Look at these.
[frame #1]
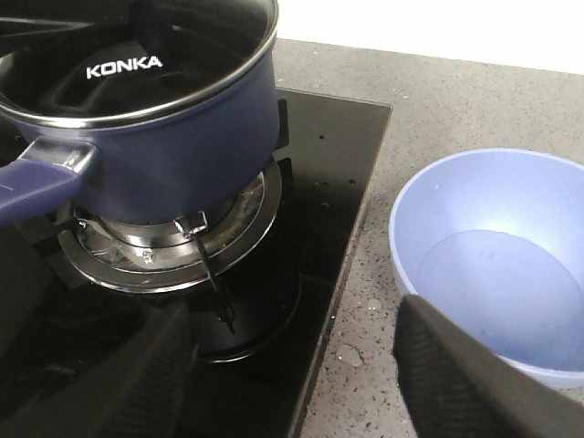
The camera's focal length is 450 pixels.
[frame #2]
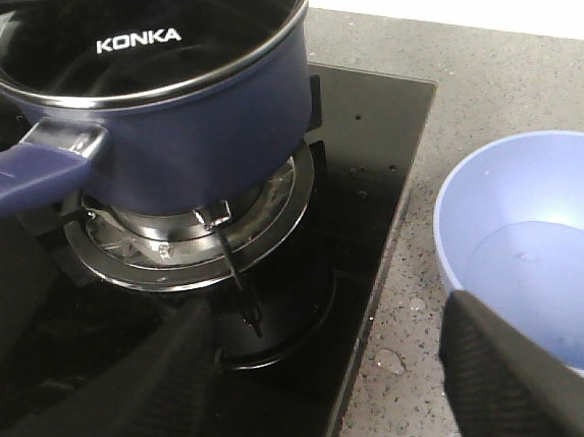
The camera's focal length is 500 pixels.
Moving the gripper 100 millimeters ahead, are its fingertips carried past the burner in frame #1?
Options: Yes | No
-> No
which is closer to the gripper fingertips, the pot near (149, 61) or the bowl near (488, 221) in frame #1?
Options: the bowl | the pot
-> the pot
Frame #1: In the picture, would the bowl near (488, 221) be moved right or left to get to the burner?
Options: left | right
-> left
